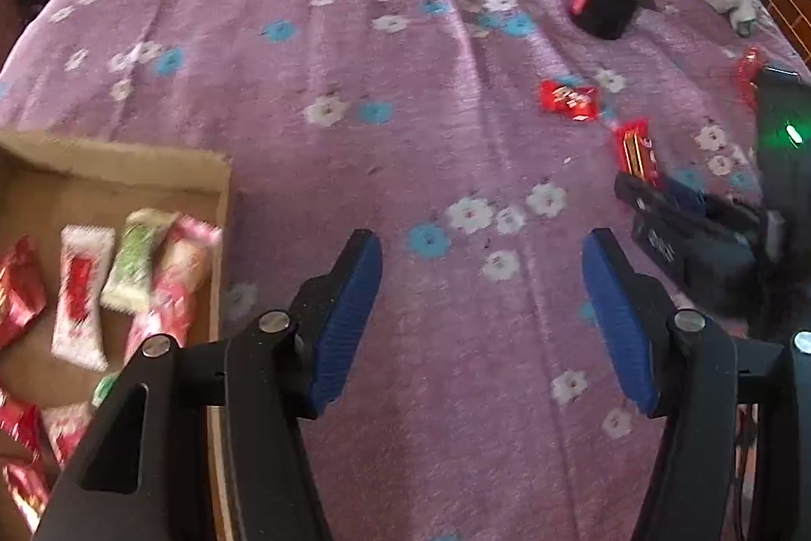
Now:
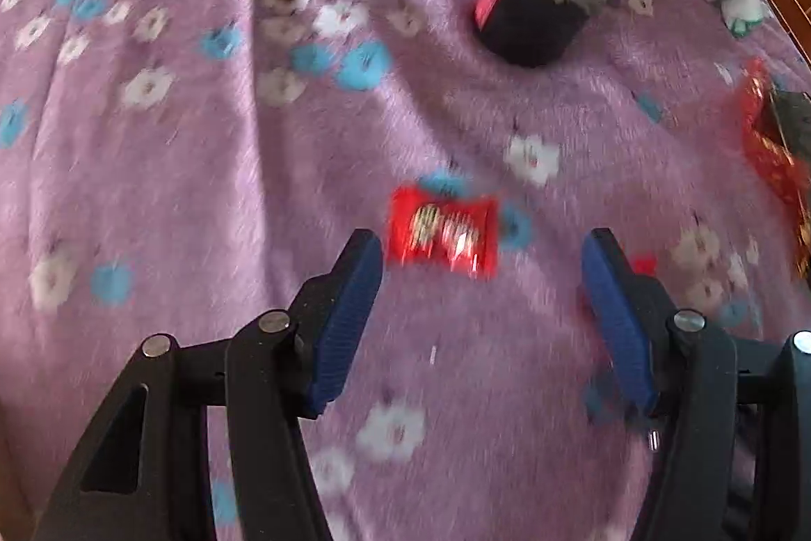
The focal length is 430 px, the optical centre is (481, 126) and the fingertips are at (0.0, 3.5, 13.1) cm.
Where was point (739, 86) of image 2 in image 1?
[739, 62]
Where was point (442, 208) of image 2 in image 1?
[569, 89]
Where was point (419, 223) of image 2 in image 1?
[557, 93]
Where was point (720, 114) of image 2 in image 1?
[726, 76]
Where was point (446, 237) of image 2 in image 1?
[572, 99]
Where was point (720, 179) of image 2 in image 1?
[726, 110]
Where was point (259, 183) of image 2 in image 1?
[473, 69]
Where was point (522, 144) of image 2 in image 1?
[605, 73]
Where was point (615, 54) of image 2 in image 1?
[654, 36]
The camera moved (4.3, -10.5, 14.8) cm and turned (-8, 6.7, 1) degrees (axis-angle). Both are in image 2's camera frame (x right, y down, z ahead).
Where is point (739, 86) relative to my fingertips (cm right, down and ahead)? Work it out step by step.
Match in image 1: (739, 62)
Lens distortion: too large to triangulate
Depth ≈ 27.1 cm
Right of the camera ≈ 18.8 cm
Down from the camera ≈ -2.9 cm
From the fingertips = (right, down, depth) - fingertips = (18.8, -2.9, 27.1) - (0.0, 3.5, 13.1) = (18.8, -6.4, 14.0) cm
Between the fingers? no
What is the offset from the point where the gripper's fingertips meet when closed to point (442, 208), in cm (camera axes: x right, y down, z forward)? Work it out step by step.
Match in image 1: (569, 89)
Lens distortion: small
Corrected for the turn = (569, 89) rotated by (8, -6.7, -1) degrees = (518, 27)
Disparity in y = 27 - 208 = -181 px
Pixels from centre = 27 - 126 = -99 px
Depth = (focal length * move down - pixels from centre * move ahead) / disparity = (430 * (-10.5) - (-99) * 14.8) / (-181) = (-4515 - (-1465.2)) / (-181) = -3049.8 / (-181) = 16.8 cm
Right of the camera = (x - centre x) * depth / focal length = (442 - 481) * 16.8 / 430 = -1.5 cm
Down from the camera = (y - centre y) * depth / focal length = (208 - 126) * 16.8 / 430 = 3.2 cm
From the fingertips = (right, down, depth) - fingertips = (-1.5, 3.2, 16.8) - (0.0, 3.5, 13.1) = (-1.5, -0.3, 3.7) cm
Between the fingers? no
